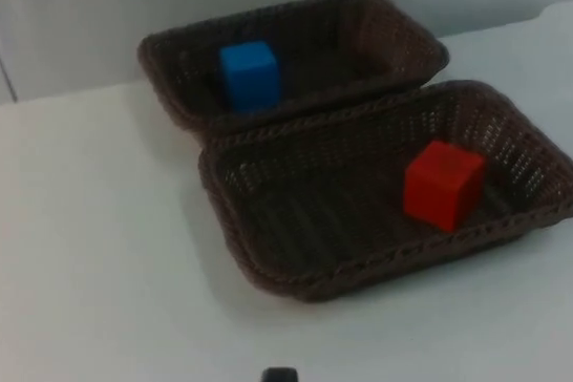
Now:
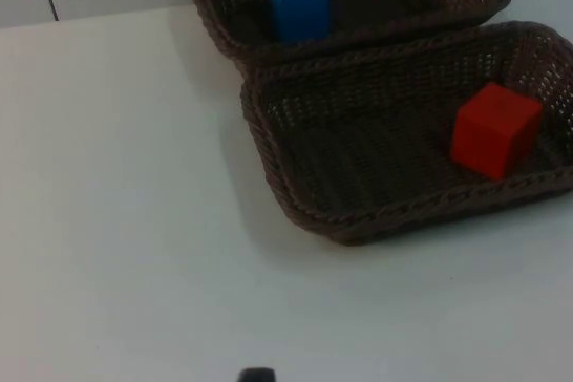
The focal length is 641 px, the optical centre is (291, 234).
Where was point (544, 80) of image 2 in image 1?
[486, 133]
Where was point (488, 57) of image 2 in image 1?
[431, 115]
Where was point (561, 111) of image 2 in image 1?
[505, 162]
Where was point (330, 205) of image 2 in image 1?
[291, 265]
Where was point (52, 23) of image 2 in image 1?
[9, 105]
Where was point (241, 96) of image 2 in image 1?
[199, 166]
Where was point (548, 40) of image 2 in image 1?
[486, 96]
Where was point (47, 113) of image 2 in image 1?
[7, 193]
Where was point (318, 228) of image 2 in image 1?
[280, 290]
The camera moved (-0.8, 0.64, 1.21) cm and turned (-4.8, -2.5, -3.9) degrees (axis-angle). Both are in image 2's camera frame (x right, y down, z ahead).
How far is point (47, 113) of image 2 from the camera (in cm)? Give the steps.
Match in image 1: (7, 193)
Lens distortion: small
Without the rotation = (7, 193) rotated by (4.8, 2.5, 3.9) degrees = (42, 122)
Shift in y = 122 − 113 = 9 px, too small to triangulate
Depth by eye ≈ 62.0 cm
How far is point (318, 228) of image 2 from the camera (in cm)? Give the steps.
Match in image 1: (280, 290)
Lens distortion: small
Without the rotation = (280, 290) rotated by (4.8, 2.5, 3.9) degrees = (306, 236)
Shift in x = 306 − 318 = -12 px
Pixels from centre = 306 − 291 = 15 px
Depth = (focal length × move right − pixels from centre × move ahead) / shift = (641 × (-0.8) − 15 × 1.21) / (-12) = (-512.8 − 18.15) / (-12) = -530.95 / (-12) = 44.2 cm
